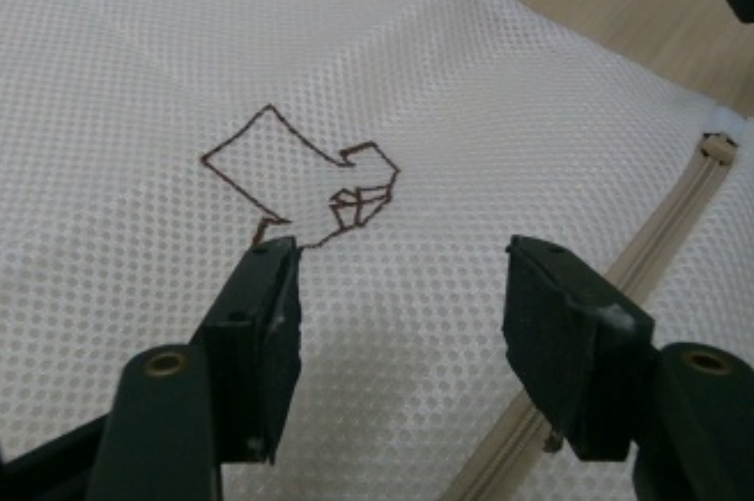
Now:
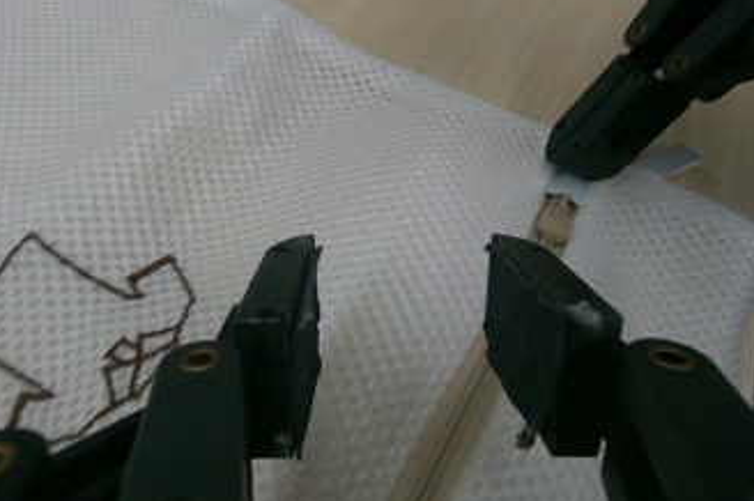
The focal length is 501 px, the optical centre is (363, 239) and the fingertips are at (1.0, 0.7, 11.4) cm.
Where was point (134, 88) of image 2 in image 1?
[342, 12]
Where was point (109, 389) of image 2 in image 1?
[338, 219]
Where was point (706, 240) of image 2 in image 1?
out of view
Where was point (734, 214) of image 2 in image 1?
out of view
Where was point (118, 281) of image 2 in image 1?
[332, 153]
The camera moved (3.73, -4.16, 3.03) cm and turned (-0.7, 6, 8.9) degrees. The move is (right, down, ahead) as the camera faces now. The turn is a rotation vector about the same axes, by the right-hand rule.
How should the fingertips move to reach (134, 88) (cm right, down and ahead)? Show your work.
Same point in image 1: (342, 12)
Lens distortion: small
Without the rotation = (342, 12) rotated by (0.7, -6, -8.9) degrees = (253, 12)
Shift in x = 253 − 134 = 119 px
Pixels from centre = 253 − 363 = -110 px
Depth = (focal length × move right − pixels from centre × move ahead) ÷ shift = (501 × 3.73 − (-110) × 3.03) ÷ 119 = (1868.73 − (-333.3)) ÷ 119 = 2202.03 ÷ 119 = 18.5 cm
Right of the camera = (x − centre x) × depth ÷ focal length = (134 − 363) × 18.5 ÷ 501 = -8.5 cm
Down from the camera = (y − centre y) × depth ÷ focal length = (88 − 239) × 18.5 ÷ 501 = -5.6 cm
From the fingertips = (right, down, depth) − fingertips = (-8.5, -5.6, 18.5) − (1.0, 0.7, 11.4) = (-9.5, -6.3, 7.1) cm
Between the fingers? no
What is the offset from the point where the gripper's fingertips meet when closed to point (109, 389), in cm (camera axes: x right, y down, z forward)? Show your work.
Same point in image 1: (338, 219)
Lens distortion: small
Without the rotation = (338, 219) rotated by (0.7, -6, -8.9) degrees = (282, 221)
Shift in x = 282 − 109 = 173 px
Pixels from centre = 282 − 363 = -81 px
Depth = (focal length × move right − pixels from centre × move ahead) ÷ shift = (501 × 3.73 − (-81) × 3.03) ÷ 173 = (1868.73 − (-245.43)) ÷ 173 = 2114.16 ÷ 173 = 12.2 cm
Right of the camera = (x − centre x) × depth ÷ focal length = (109 − 363) × 12.2 ÷ 501 = -6.2 cm
Down from the camera = (y − centre y) × depth ÷ focal length = (389 − 239) × 12.2 ÷ 501 = 3.7 cm
From the fingertips = (right, down, depth) − fingertips = (-6.2, 3.7, 12.2) − (1.0, 0.7, 11.4) = (-7.2, 3.0, 0.8) cm
Between the fingers? no
